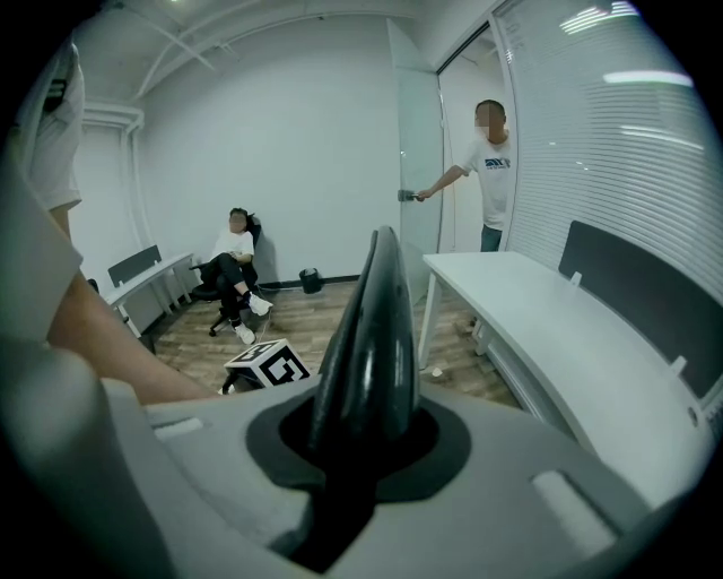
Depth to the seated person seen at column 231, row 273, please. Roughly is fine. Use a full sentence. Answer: The seated person seen at column 231, row 273 lies at roughly 44 inches from the camera.
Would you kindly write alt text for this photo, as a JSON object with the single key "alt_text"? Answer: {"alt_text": "Fisheye view of an office room with white desks, a person sitting on a chair and another person holding a door handle."}
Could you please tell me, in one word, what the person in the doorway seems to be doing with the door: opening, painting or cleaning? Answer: Opening
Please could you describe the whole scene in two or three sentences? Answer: This is a fisheye view of a plain office room with pale walls, a wood-look floor and white desks with dark divider panels. One person sits cross-legged on a black chair near the back wall, another stands in the doorway with a hand on the door handle, and part of someone else is visible at the left edge. A glossy black gripper part fills the middle foreground, with a box bearing a black-and-white marker pattern on the floor beyond it.
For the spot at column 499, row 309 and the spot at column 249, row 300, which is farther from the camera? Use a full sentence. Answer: Looking at the spot at column 499, row 309 and the spot at column 249, row 300, the one further back is the spot at column 249, row 300.
